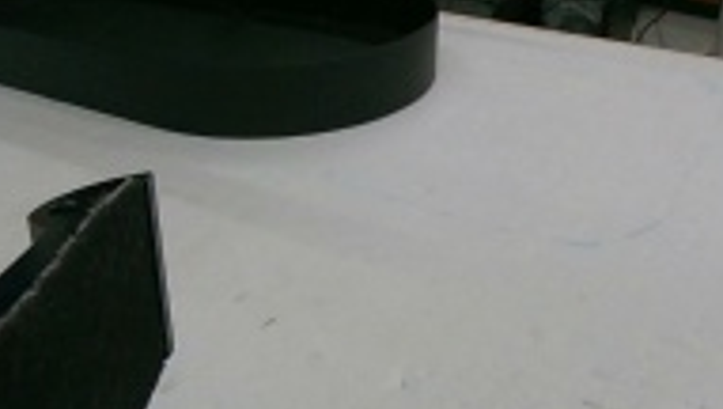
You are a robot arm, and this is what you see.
Query: Is point (x=630, y=77) nearer than 23 in to the camera or not? Yes or no?
Result: Yes.
Query: Guess how far point (x=528, y=308) is from the lens. [inches] No need to be exact.
Result: 9 in.
Query: In this picture, how far from the camera is point (x=172, y=384), in inches? No need to be exact.
Result: 8 in.
Query: From where this photo was taken, how far away is point (x=145, y=28), in inches? No need to be exact.
Result: 18 in.
Query: Which one is more distant from the lens: point (x=191, y=225) or point (x=255, y=380)?
Result: Point (x=191, y=225).
Query: Estimate the distance between the camera and point (x=558, y=270). [inches] No need to be exact.
Result: 9 in.
Query: How far are point (x=630, y=77) and point (x=145, y=28) from each other, in inches? No need to be exact.
Result: 10 in.
